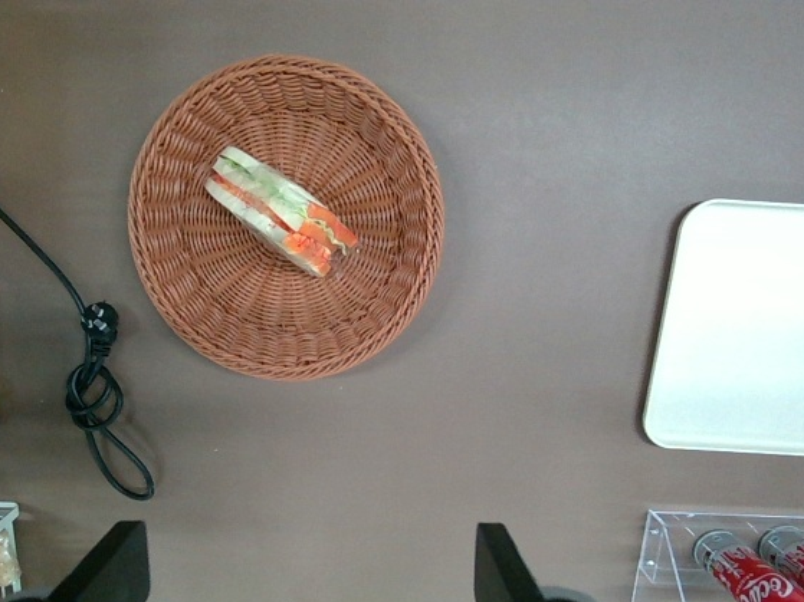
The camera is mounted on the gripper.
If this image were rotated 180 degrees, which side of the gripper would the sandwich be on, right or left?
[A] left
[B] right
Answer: B
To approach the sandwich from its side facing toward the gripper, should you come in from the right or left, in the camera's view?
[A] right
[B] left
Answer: A
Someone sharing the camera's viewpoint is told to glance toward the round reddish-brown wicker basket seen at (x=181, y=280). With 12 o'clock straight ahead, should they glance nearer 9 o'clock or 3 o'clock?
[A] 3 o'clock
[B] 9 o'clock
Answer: B
